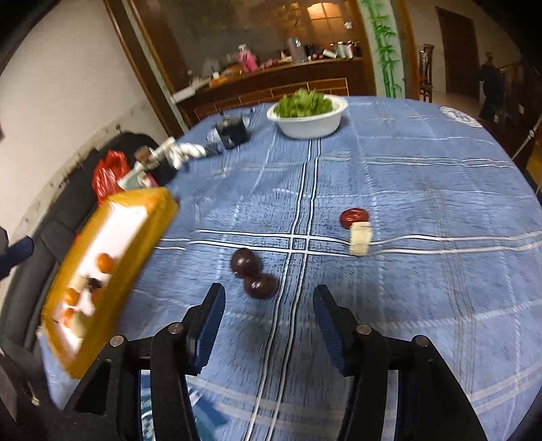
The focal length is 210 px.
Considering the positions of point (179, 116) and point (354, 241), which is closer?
point (354, 241)

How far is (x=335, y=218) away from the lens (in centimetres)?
20.7

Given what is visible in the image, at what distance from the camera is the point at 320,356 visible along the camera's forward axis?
129 millimetres

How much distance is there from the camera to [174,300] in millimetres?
196

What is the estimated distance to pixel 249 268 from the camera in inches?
7.08

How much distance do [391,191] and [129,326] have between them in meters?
0.35

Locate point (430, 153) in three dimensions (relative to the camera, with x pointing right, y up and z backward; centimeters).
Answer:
(25.1, 12.3, -23.0)

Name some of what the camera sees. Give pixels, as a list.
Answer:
- blurred yellow tray [112,271]

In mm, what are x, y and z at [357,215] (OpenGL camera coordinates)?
(86, 18, -187)

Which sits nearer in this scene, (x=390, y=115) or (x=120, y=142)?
(x=390, y=115)

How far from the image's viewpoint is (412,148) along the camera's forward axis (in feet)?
0.82

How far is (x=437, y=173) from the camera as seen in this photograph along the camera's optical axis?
202 mm

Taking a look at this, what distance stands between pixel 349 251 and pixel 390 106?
40.2cm

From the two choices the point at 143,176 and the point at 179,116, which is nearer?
the point at 143,176

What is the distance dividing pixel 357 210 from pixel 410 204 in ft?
0.23

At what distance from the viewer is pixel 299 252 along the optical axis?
0.19 meters

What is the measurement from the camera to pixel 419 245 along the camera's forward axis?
158mm

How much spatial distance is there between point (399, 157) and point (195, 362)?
0.33 m
